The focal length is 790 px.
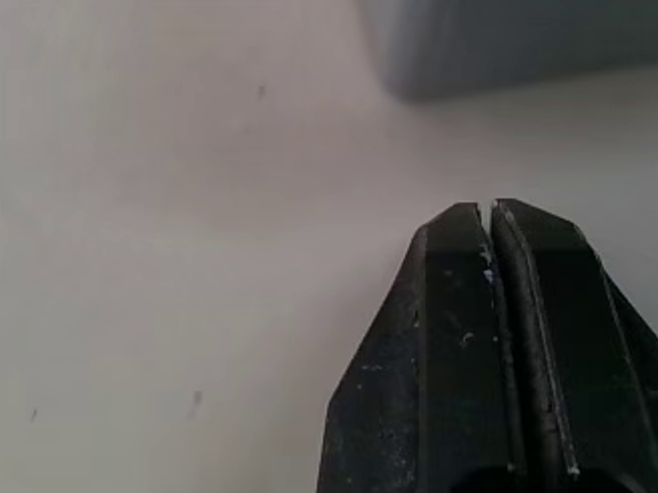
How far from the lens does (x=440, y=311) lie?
71mm

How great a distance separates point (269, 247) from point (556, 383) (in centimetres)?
5.3

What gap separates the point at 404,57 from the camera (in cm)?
10.4

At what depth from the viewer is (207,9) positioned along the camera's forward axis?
4.71 inches

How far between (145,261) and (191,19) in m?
0.038

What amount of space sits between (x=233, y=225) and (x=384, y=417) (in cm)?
5.0

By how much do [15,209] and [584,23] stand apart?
0.080 metres

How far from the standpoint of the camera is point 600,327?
2.66 inches

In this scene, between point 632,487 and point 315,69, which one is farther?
point 315,69

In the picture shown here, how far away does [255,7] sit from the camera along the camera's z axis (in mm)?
120

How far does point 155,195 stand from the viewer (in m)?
0.110

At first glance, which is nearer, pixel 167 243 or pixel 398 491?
pixel 398 491

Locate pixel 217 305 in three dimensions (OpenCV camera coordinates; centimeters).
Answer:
(-1.4, 0.7, 10.5)

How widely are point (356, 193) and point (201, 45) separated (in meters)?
0.033

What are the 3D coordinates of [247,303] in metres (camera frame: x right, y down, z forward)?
(-0.010, 0.007, 0.105)

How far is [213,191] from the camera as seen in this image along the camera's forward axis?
11.0cm

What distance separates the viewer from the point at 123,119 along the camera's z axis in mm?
114

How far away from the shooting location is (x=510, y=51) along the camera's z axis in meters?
0.104

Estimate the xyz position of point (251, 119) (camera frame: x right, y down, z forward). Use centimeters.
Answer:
(-1.1, -1.8, 11.4)

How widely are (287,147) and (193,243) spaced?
0.019 metres

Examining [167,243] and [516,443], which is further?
[167,243]
